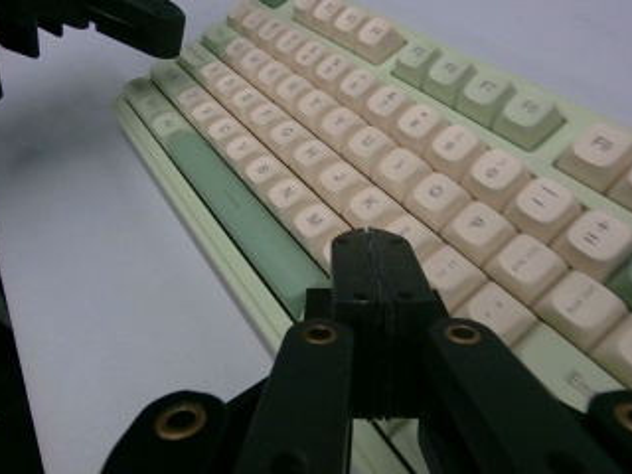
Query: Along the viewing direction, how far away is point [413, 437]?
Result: Roughly 11.0 centimetres
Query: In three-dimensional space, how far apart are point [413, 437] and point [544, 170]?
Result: Roughly 9.8 centimetres
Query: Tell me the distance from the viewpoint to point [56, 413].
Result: Roughly 17.4 centimetres
